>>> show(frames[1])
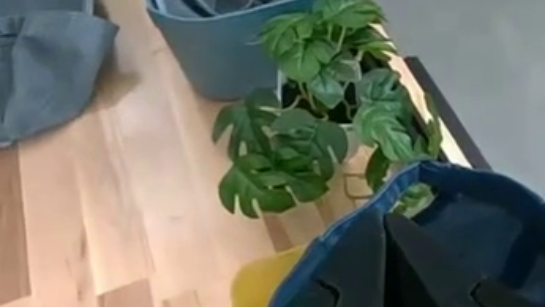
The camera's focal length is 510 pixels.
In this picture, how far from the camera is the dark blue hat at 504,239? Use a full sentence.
Relative to the camera, the dark blue hat at 504,239 sits at a depth of 12.5 in.
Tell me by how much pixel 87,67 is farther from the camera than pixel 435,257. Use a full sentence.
The front-to-back separation from pixel 435,257 back to pixel 87,67 is 16.2 in.
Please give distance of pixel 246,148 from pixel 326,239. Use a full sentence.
Measured point to point, pixel 246,148 and pixel 326,239 are 3.9 in apart.
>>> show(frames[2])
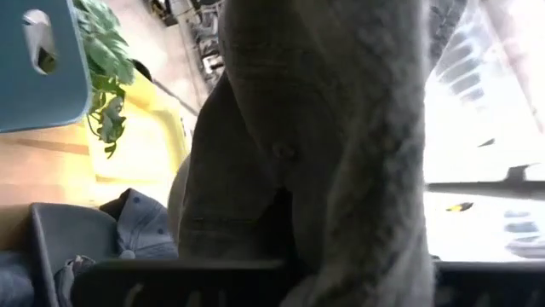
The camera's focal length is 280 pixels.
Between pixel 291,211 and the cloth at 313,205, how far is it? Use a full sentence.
Taking depth into account, the cloth at 313,205 and pixel 291,211 are 0.3 in apart.
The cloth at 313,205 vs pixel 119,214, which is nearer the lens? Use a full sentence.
Comparing the cloth at 313,205 with pixel 119,214, the nearer to the camera is the cloth at 313,205.
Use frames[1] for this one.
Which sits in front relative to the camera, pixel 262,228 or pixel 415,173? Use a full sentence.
Between pixel 262,228 and pixel 415,173, the one more in the foreground is pixel 415,173.
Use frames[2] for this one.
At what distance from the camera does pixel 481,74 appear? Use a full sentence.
The depth of pixel 481,74 is 105.6 in.
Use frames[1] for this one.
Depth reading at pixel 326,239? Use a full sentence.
Pixel 326,239 appears at a camera distance of 11.5 in.
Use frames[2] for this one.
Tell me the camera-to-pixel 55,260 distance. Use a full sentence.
The z-distance from the camera to pixel 55,260 is 11.0 in.
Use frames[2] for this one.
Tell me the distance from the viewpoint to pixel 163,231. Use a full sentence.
The estimated depth of pixel 163,231 from the camera is 16.7 in.
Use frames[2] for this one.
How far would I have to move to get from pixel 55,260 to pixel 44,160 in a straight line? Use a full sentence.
The distance from pixel 55,260 to pixel 44,160 is 5.0 in.
